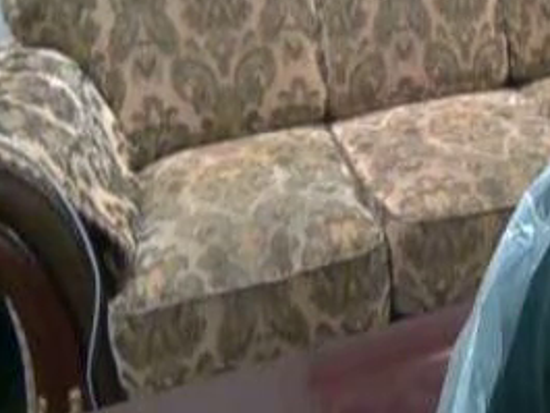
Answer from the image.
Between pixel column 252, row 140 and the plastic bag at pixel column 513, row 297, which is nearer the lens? plastic bag at pixel column 513, row 297
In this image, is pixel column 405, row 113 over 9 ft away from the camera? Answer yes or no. no
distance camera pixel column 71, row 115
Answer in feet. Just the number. 5.1
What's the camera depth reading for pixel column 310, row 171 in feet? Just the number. 5.2
